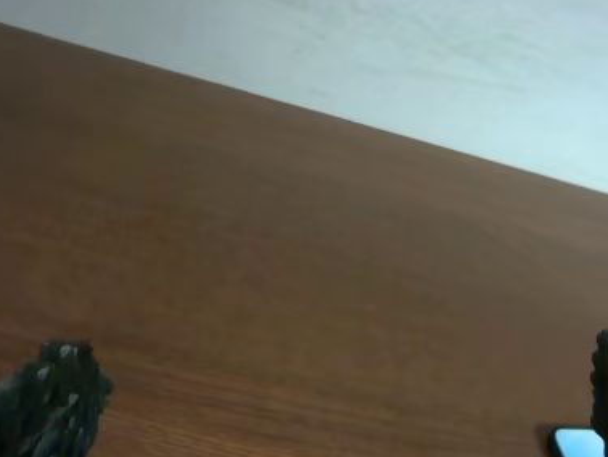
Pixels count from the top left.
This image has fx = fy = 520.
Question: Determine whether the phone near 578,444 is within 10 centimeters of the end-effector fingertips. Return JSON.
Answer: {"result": false}

